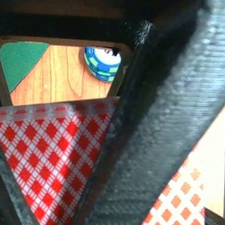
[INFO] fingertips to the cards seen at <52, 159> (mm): 52
